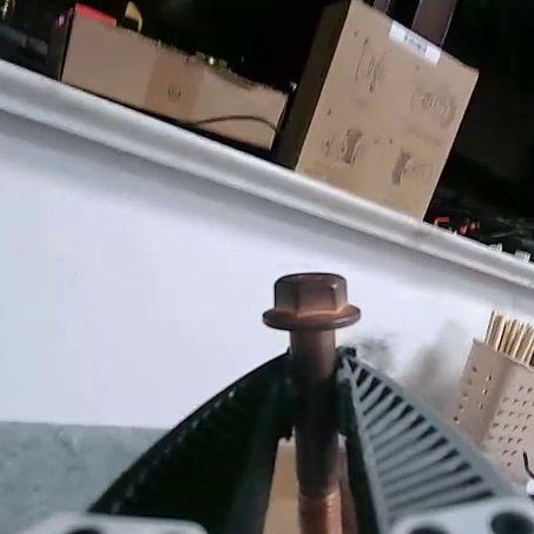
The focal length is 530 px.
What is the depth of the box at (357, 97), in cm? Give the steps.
True size: about 23.8 cm
Edges: (303, 77), (456, 135)
Size in pixels = sqrt((456 - 303)^2 + (135 - 77)^2) = 164 px
Distance = focal length * true size / size in pixels = 530 * 23.8 / 164 = 76.9 cm
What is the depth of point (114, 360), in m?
0.577
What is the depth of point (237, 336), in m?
0.637
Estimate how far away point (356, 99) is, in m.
0.686
